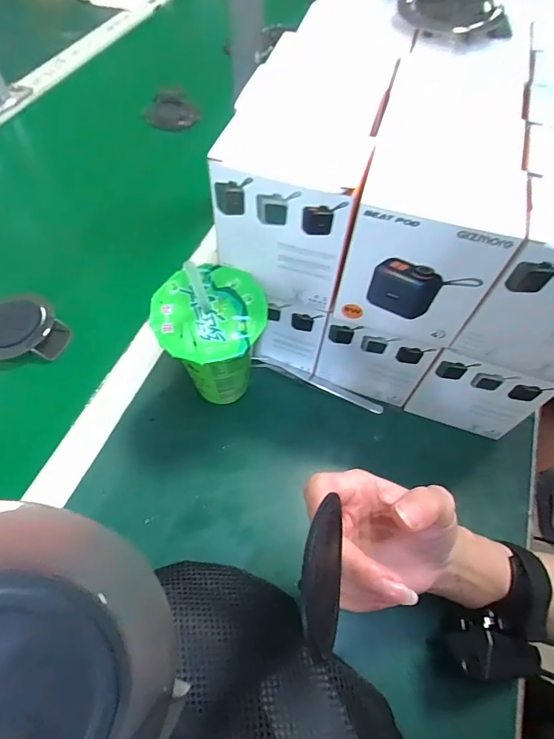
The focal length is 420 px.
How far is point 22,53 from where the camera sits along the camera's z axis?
759mm

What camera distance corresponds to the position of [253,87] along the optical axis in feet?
1.038

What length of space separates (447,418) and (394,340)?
11.5 cm

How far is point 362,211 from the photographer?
0.267 meters

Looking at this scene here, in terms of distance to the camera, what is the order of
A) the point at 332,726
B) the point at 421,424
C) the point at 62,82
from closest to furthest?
the point at 332,726, the point at 421,424, the point at 62,82

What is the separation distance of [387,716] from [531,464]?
9.86 inches

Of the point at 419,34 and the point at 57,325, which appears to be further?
the point at 57,325

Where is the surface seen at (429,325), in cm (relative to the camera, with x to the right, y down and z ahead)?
(11.7, -3.3, 32.5)

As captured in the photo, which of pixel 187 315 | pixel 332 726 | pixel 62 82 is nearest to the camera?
pixel 332 726

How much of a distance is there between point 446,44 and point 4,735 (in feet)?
1.638

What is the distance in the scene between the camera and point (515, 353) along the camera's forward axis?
0.315 metres

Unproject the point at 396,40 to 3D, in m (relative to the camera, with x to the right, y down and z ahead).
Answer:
(0.102, -0.283, 0.378)

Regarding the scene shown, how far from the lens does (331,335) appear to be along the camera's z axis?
0.377m

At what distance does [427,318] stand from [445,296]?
25 mm

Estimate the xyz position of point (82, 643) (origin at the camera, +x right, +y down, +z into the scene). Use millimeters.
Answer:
(-45, 63, 94)

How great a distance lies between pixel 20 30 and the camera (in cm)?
79.5

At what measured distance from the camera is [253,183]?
27.6 centimetres

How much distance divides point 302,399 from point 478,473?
0.190 metres

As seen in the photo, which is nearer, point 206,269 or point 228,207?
point 228,207

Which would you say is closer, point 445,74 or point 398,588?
point 398,588

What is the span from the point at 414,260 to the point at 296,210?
0.085 m

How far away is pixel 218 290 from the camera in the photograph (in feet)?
1.093

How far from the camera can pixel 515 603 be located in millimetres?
272
